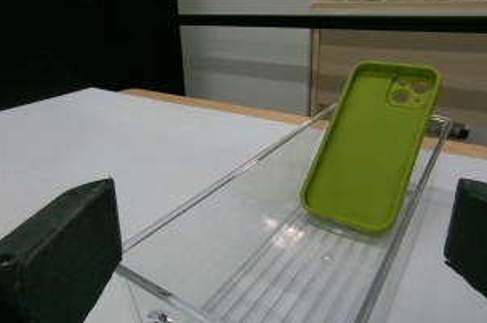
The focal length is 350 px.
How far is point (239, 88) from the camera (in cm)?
176.3
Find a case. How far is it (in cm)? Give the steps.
Position in the image: (372, 146)
Endpoints: (328, 126), (415, 156)
Size in pixels = √((415 − 328)² + (156 − 126)²) = 92 px
True size ≈ 7.4 cm
Distance from the camera = focal length × true size ÷ size in pixels = 350 × 7.4 ÷ 92 = 28.2 cm
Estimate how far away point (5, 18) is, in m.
1.083
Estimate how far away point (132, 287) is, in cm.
13.7
